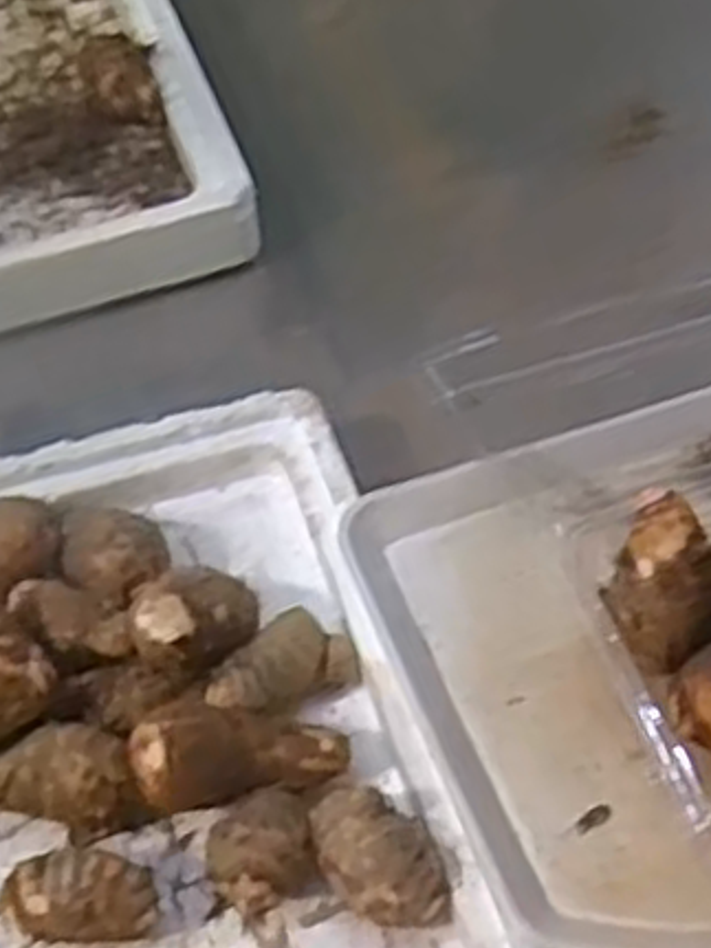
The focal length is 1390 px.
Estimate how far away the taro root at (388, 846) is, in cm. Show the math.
Edges: (378, 789), (378, 926)
Physical size ≈ 5.4 cm
Size in pixels = 926 - 789 = 137 px
Distance = focal length · physical size / size in pixels = 1390 · 5.4 / 137 = 54.8 cm
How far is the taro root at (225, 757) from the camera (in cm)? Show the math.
Edges: (133, 777), (346, 736)
Physical size ≈ 8.7 cm
Size in pixels = √((346 - 133)² + (777 - 736)²) = 217 px
Distance = focal length · physical size / size in pixels = 1390 · 8.7 / 217 = 55.7 cm
